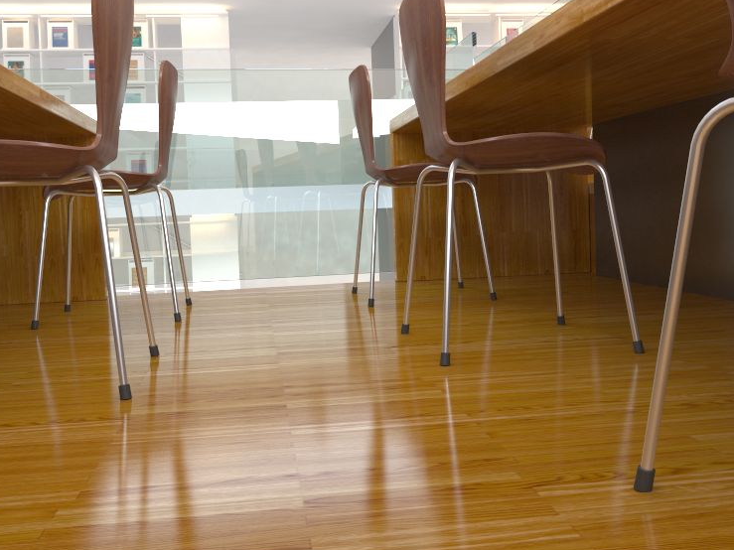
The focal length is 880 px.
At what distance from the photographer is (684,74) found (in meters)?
1.97

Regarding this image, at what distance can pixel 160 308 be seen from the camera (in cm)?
268

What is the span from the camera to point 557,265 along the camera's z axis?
196 cm

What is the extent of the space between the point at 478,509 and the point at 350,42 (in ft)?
34.3

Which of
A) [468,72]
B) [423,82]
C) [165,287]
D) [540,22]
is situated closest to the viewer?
[540,22]

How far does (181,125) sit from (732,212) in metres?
1.88

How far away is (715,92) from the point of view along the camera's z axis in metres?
2.34

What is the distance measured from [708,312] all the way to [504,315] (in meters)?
0.49

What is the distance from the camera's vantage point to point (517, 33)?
13.6ft

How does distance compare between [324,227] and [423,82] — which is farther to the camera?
[324,227]

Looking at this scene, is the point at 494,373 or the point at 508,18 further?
the point at 508,18

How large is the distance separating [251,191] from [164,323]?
101 centimetres

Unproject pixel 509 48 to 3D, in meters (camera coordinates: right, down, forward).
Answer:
(0.29, -0.46, 1.75)

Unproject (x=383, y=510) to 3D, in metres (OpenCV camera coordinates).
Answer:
(0.02, 0.22, 0.82)

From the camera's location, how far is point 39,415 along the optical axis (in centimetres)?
128

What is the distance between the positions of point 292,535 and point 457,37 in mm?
8905

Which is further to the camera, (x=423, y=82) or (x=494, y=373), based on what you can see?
(x=423, y=82)

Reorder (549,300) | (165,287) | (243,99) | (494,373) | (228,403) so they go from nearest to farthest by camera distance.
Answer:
1. (228,403)
2. (494,373)
3. (549,300)
4. (243,99)
5. (165,287)

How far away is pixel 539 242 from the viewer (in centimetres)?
336

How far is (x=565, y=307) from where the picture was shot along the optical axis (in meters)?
2.32

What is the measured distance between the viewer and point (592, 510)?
2.63 ft

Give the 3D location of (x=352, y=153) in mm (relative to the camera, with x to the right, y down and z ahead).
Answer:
(-56, -456, 3284)

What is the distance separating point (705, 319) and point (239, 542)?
1522 millimetres
